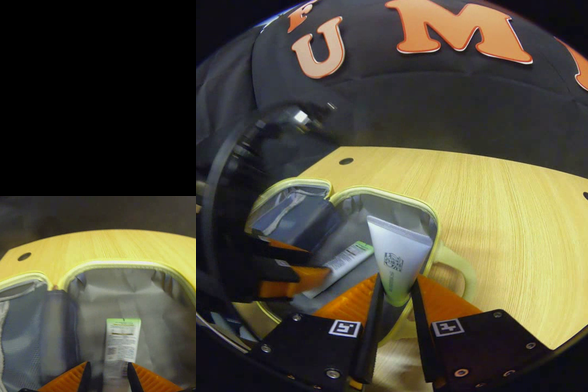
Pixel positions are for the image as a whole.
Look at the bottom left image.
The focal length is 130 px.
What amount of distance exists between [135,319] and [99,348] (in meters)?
0.09

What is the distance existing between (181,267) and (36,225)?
537 millimetres

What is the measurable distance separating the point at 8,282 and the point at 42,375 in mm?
199

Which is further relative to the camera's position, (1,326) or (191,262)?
(191,262)

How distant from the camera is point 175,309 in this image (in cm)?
20.1

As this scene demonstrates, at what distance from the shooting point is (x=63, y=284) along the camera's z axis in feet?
0.63

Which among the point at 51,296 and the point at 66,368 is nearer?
the point at 66,368

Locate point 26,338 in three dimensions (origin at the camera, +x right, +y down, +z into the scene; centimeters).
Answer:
(-11.1, 7.3, 16.0)

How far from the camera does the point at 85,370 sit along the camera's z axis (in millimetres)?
111

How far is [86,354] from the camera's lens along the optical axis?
0.545 feet

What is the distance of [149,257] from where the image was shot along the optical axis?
0.34m

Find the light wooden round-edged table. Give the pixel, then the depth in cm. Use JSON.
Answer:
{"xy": [132, 246], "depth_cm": 38.5}

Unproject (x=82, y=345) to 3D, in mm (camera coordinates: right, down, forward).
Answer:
(-25, 87, 177)

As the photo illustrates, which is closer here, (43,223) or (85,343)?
(85,343)

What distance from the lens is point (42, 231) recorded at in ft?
1.39

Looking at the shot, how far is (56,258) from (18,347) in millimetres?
291

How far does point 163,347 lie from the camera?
0.17 m

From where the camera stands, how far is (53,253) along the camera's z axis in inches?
14.54
